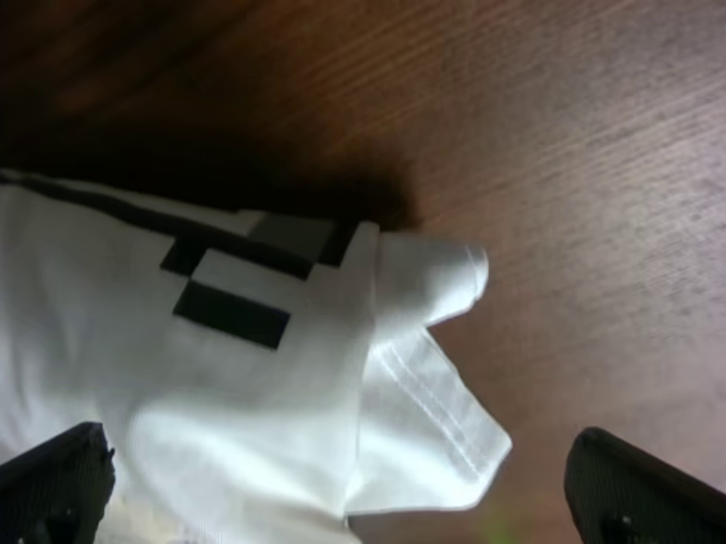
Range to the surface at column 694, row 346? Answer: Maybe 7.3 in.
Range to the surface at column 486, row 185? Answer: Maybe 6.0 in.
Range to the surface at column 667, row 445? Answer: Maybe 8.4 in.
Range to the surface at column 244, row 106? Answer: Maybe 5.4 in.
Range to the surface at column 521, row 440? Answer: Maybe 8.3 in.
